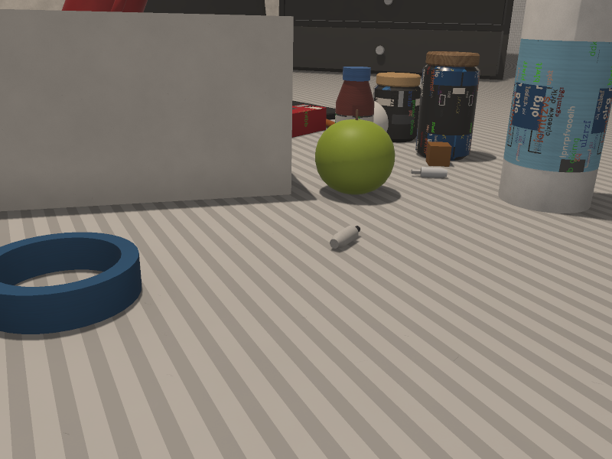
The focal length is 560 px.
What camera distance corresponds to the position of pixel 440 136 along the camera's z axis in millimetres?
717

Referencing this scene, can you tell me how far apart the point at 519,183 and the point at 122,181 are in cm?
37.9

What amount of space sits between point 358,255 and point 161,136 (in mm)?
223

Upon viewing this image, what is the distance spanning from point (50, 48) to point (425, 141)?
453mm

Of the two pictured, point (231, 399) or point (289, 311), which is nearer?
point (231, 399)

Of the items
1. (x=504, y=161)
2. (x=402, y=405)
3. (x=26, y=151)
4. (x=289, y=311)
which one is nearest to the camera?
(x=402, y=405)

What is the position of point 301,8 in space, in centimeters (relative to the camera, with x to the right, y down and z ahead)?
(-1.7, -75.3, 191.6)

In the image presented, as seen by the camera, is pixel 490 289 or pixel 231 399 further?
pixel 490 289

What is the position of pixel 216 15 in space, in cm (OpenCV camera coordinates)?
(-7.9, -18.9, 49.8)

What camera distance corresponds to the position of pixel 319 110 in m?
0.890

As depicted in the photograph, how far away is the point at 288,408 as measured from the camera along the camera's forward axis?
0.258 m

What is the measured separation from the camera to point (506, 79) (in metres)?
1.848

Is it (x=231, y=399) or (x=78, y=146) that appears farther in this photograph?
(x=78, y=146)

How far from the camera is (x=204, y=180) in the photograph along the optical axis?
1.791 ft

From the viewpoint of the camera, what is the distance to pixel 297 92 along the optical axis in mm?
1391

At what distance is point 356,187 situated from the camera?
1.808 ft

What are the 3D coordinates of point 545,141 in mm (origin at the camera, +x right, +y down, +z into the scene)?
(221, -81, 518)

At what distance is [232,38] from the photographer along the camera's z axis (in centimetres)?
50.8

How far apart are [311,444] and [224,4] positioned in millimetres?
1031

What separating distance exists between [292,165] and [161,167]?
19.9 centimetres

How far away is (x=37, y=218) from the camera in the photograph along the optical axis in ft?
1.611

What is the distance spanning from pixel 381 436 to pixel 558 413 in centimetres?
8.5

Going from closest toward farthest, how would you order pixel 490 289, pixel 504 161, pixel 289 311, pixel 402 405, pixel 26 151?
1. pixel 402 405
2. pixel 289 311
3. pixel 490 289
4. pixel 26 151
5. pixel 504 161
